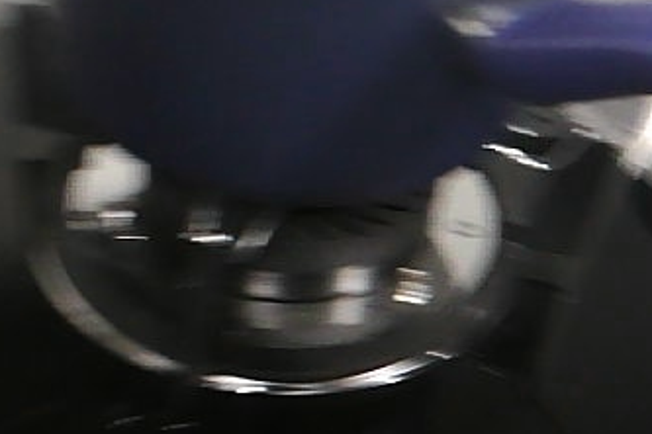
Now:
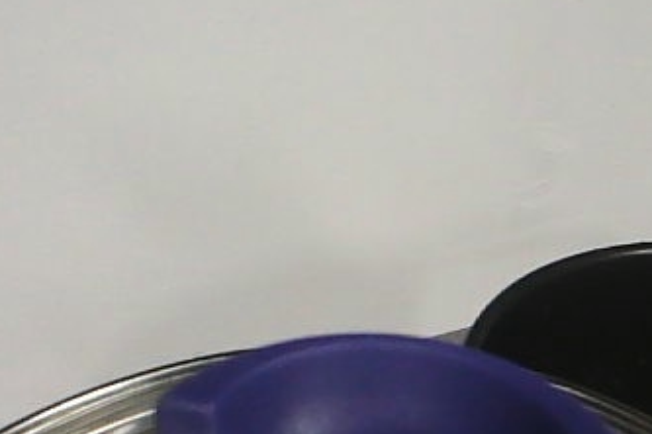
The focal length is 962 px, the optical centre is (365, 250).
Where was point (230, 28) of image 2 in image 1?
out of view
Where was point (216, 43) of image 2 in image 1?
out of view
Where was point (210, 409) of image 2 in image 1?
moved
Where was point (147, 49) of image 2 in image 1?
out of view
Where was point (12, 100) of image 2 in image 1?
out of view
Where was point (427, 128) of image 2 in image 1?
out of view
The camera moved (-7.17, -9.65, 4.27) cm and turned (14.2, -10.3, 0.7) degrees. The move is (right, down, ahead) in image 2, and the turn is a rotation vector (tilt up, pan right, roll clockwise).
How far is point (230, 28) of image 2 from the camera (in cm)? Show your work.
Same point in image 1: out of view, so can't triangulate
Depth by eye ≈ 40.1 cm
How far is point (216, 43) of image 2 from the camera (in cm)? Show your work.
Same point in image 1: out of view, so can't triangulate
Depth by eye ≈ 40.2 cm
